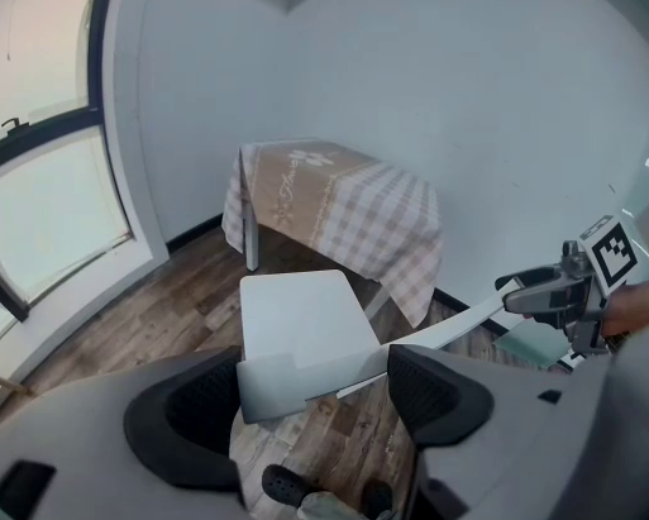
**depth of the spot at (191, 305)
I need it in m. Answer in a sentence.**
By my estimate, the spot at (191, 305) is 0.896 meters from the camera.

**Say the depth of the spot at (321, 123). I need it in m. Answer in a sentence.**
The estimated depth of the spot at (321, 123) from the camera is 1.069 meters.

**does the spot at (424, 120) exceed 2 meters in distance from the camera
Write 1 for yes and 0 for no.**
0

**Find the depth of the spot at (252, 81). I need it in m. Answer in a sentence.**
The camera is separated from the spot at (252, 81) by 0.894 meters.

